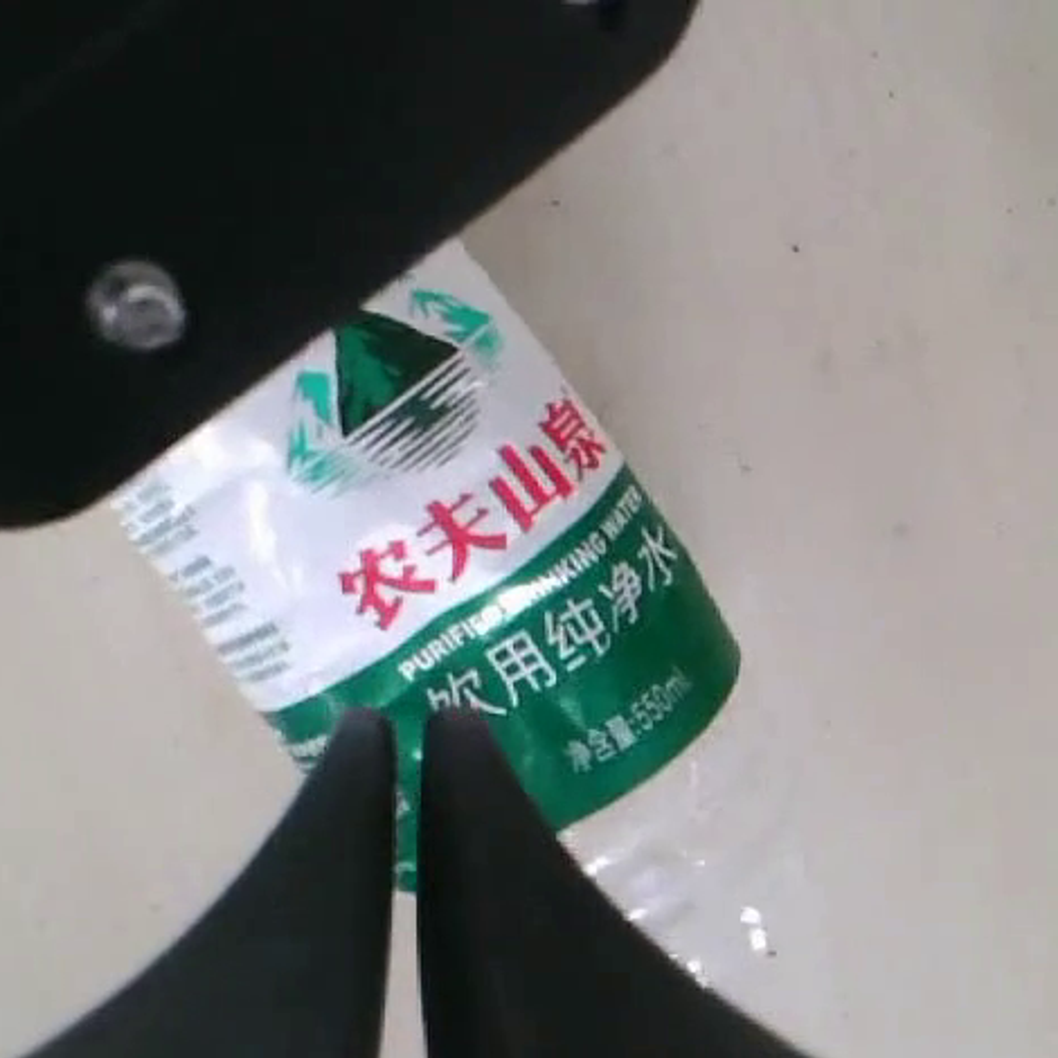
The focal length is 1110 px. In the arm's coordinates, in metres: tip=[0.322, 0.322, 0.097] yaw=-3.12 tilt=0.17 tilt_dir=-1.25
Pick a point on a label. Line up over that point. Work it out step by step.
Label: at (408, 530)
Where the gripper would land: (419, 638)
Offset right in the image ≈ -0.003 m
Offset up in the image ≈ 0.017 m
Image right, in the arm's axes = (cos(yaw), sin(yaw)) = (cos(-3.12), sin(-3.12)) = (-1.000, -0.022)
Image up, in the arm's axes = (-sin(yaw), cos(yaw)) = (0.022, -1.000)
Move = offset right · image right + offset up · image up = -0.003 · (-1.000, -0.022) + 0.017 · (0.022, -1.000) = (0.003, -0.017) m
Target = tip + move = (0.322, 0.322) + (0.003, -0.017) = (0.325, 0.305) m
Length of the move = √(0.003² + (-0.017)²) = 0.017 m
Lined up to begin with (within 0.02 m)? 0.017 < 0.02, so yes
